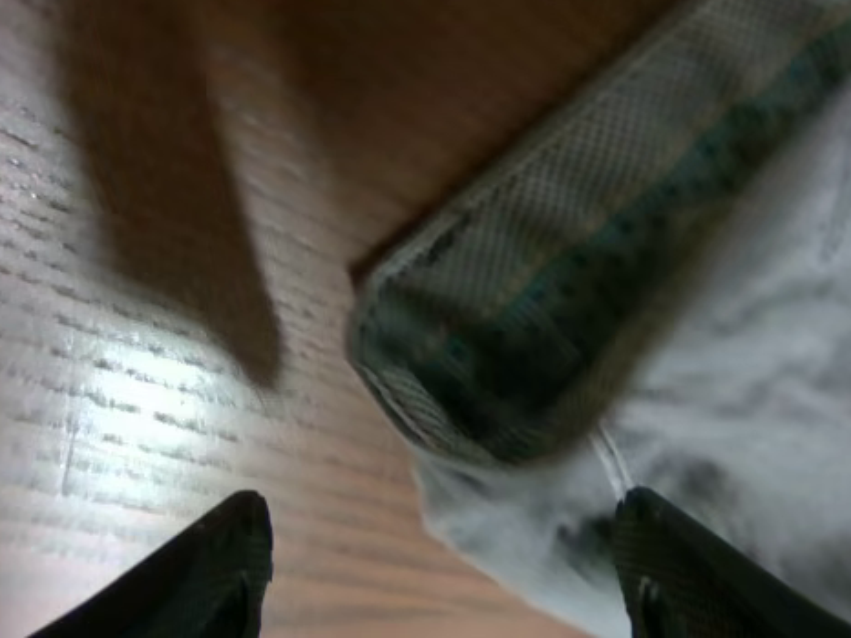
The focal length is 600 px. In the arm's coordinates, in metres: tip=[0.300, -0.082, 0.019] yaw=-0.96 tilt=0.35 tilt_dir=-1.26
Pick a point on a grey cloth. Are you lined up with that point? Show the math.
Grey cloth: at (802, 401)
Spot straight below the gripper: (398, 422)
Offset right in the image ≈ 0.107 m
Offset up in the image ≈ -0.021 m (measured parallel to the ground, though from here the point appears above the landing spot)
Image right, in the arm's axes = (cos(yaw), sin(yaw)) = (cos(-0.96), sin(-0.96)) = (0.574, -0.819)
Image up, in the arm's axes = (-sin(yaw), cos(yaw)) = (0.819, 0.574)
Move = offset right × image right + offset up × image up = 0.107 × (0.574, -0.819) + (-0.021) × (0.819, 0.574) = (0.044, -0.100) m
Goal = tip + move = (0.300, -0.082) + (0.044, -0.100) = (0.344, -0.182) m
Distance to move = √(0.044² + (-0.100)²) = 0.109 m
Lined up (within 0.02 m)? 0.109 ≥ 0.02, so no
